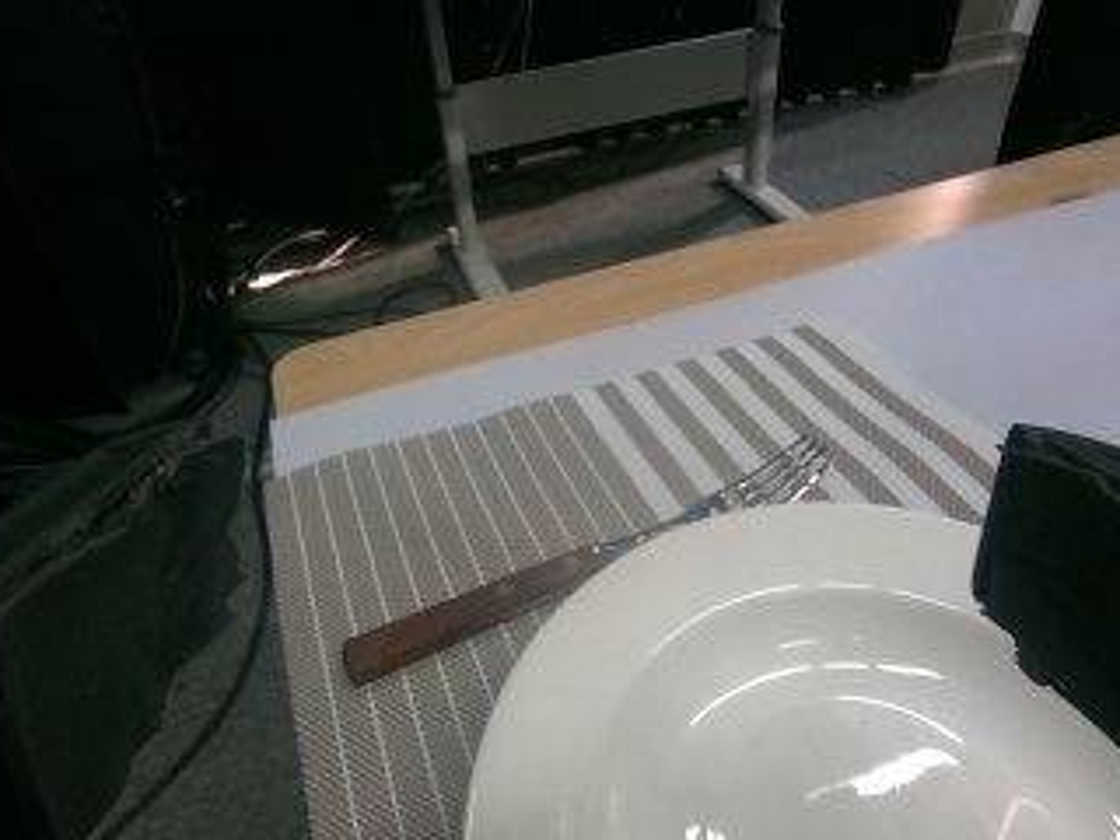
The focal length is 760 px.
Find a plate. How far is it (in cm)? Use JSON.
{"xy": [764, 691], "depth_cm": 23.2}
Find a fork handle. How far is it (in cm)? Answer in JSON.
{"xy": [463, 617], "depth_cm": 26.8}
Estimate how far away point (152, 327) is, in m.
1.319
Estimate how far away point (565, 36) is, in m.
1.720
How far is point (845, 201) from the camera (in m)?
1.769
